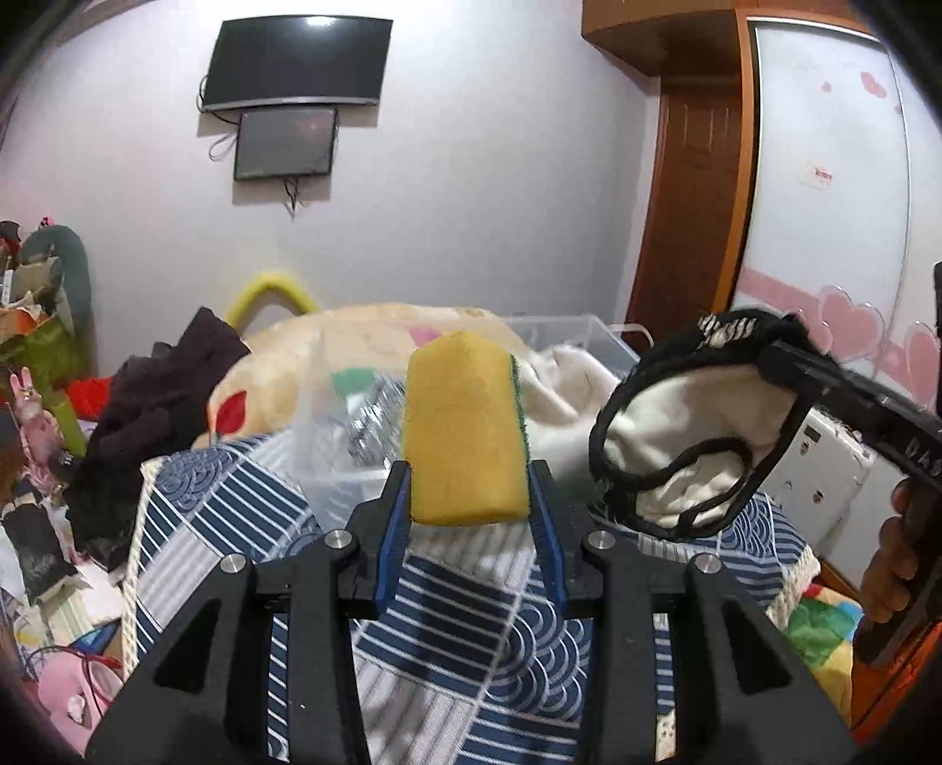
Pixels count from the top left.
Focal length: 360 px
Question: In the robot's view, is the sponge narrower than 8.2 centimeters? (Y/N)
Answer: Y

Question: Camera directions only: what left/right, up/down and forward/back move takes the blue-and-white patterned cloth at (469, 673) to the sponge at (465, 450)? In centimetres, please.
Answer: left: 0.1 centimeters; up: 13.2 centimeters; back: 3.7 centimeters

